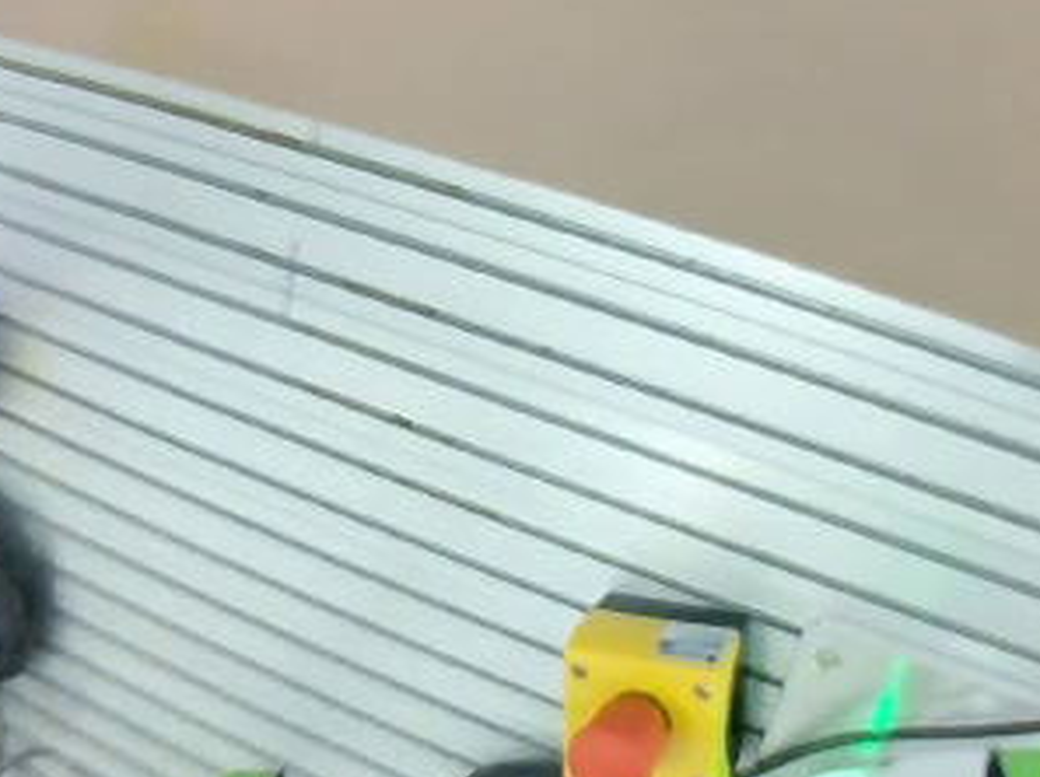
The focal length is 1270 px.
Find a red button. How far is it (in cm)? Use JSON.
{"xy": [614, 750], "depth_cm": 52.0}
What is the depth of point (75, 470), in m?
0.710
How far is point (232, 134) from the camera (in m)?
0.603
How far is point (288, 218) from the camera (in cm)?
60.7
